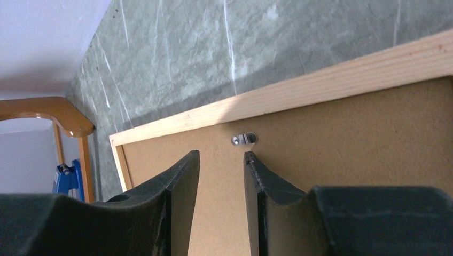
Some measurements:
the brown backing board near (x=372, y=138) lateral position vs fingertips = Right: 7.0 centimetres.
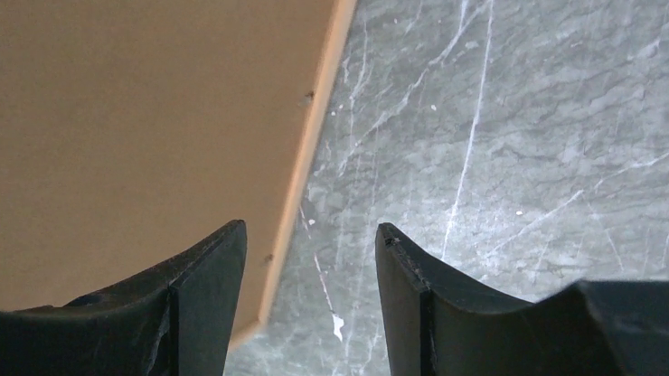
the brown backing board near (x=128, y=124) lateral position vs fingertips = Left: 11.9 centimetres.
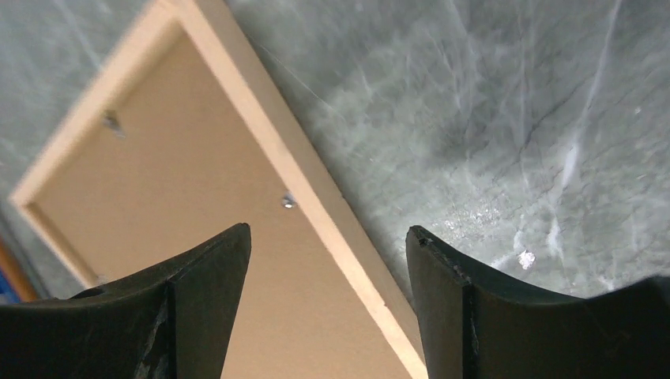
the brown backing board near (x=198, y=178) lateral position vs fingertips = Left: 9.0 centimetres.
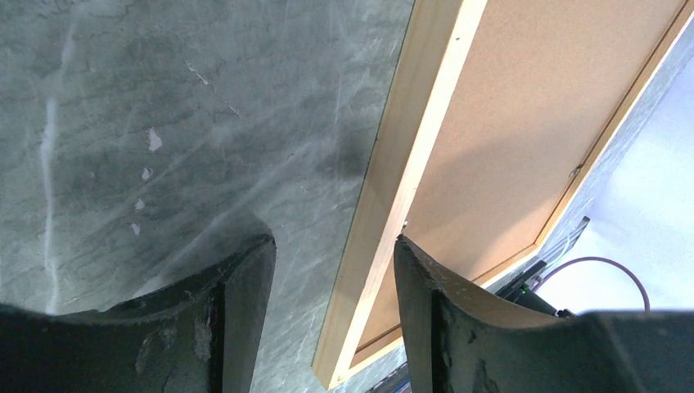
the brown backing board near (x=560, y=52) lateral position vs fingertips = Right: 13.2 centimetres.
